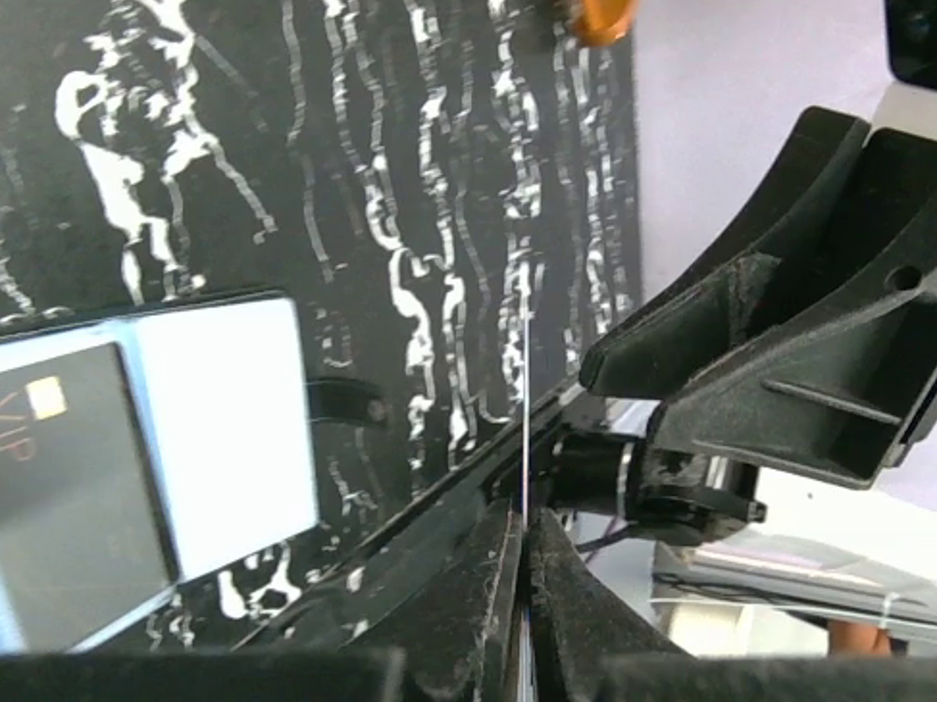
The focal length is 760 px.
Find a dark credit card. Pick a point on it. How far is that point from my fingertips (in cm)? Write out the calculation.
Where the fingertips would meet: at (523, 516), depth: about 14.9 cm
Dark credit card: at (49, 439), depth: about 21.6 cm
Ahead = object depth - fingertip depth = 21.6 - 14.9 = 6.7 cm
Right of the fingertips: about -13.8 cm
Down from the fingertips: about -1.3 cm
Distance = sqrt(ahead^2 + right^2 + down^2) = sqrt(6.7^2 + (-13.8)^2 + (-1.3)^2) = 15.4 cm
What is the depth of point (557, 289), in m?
0.56
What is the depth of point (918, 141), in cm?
22.9
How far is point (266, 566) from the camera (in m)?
0.32
